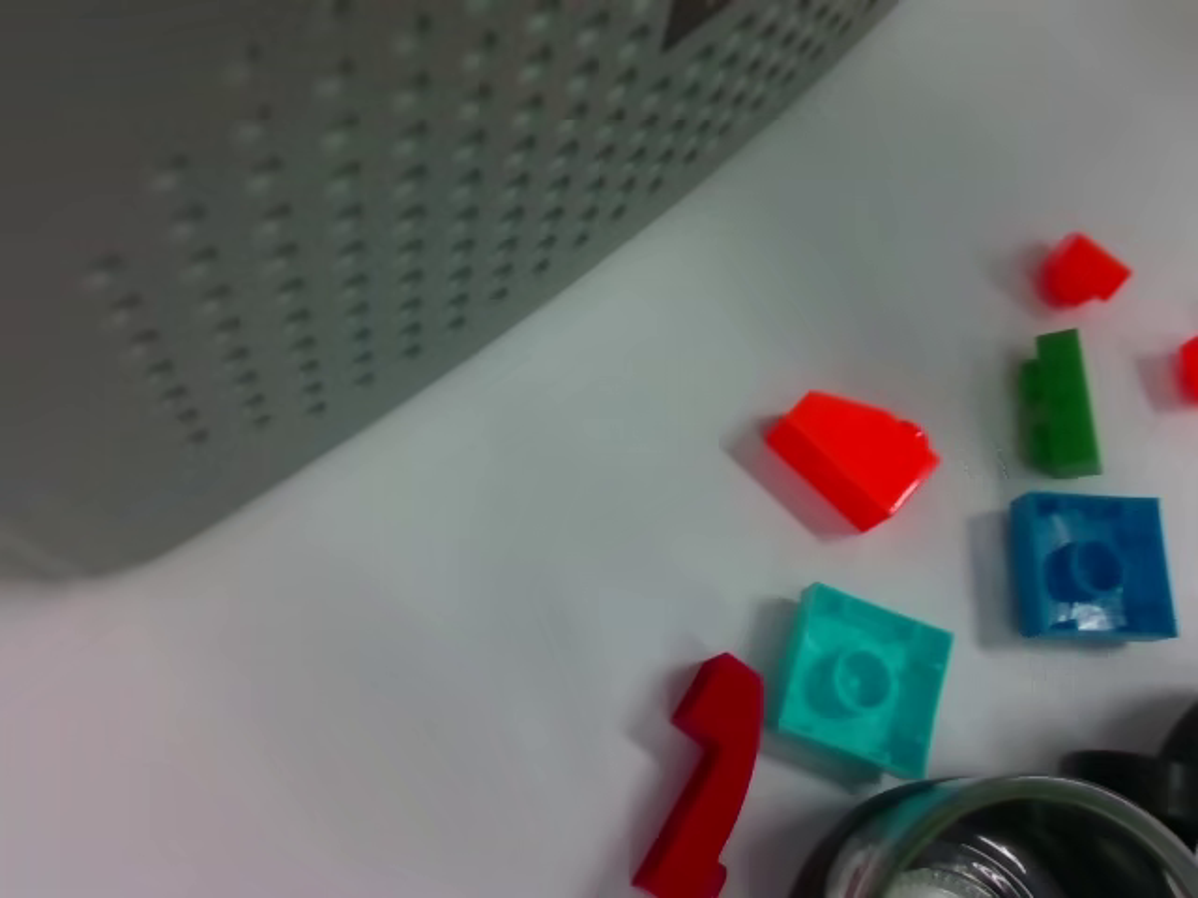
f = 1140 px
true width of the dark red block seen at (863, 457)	3.1 cm
